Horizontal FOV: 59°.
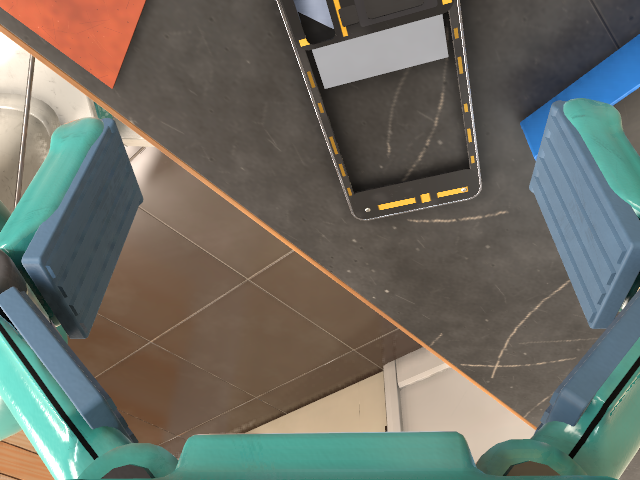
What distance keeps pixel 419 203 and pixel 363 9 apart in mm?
125

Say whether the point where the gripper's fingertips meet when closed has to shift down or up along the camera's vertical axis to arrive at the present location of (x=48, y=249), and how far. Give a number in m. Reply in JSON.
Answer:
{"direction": "down", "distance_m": 0.023}

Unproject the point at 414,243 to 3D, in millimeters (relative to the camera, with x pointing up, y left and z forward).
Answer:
(-2, -62, 375)

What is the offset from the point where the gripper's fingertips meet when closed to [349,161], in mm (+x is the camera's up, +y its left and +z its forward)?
(24, -14, 194)

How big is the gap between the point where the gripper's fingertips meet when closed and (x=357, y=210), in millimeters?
213

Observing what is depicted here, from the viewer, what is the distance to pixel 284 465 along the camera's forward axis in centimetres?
6.1

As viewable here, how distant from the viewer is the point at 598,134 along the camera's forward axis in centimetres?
11.2

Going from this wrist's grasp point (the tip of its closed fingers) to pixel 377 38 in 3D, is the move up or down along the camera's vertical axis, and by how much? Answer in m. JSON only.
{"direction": "up", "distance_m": 0.074}

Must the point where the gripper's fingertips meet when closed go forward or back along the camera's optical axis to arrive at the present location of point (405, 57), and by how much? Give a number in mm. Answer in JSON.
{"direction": "forward", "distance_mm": 139}

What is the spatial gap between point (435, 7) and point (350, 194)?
117mm

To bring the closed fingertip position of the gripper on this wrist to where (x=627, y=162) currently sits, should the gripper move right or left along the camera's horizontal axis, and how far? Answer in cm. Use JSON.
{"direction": "right", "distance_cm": 5.5}

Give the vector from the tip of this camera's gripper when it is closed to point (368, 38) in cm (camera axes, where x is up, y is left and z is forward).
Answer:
(7.4, -2.0, 13.2)

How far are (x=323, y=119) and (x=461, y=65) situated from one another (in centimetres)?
7.4

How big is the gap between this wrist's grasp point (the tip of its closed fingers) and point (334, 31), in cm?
16.0

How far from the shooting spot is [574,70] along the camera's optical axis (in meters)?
0.285

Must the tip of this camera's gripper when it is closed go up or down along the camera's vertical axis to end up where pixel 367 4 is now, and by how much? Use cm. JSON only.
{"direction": "up", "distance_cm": 8.5}

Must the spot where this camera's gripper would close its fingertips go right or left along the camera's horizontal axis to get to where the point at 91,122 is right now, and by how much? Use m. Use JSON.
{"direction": "left", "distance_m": 0.053}

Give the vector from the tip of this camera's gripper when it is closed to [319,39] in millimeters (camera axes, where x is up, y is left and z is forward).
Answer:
(77, 3, 142)

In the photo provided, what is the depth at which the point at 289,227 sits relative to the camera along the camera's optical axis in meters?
0.367

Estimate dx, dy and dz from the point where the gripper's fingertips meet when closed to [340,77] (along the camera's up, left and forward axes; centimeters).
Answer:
(5.9, -0.7, 14.7)
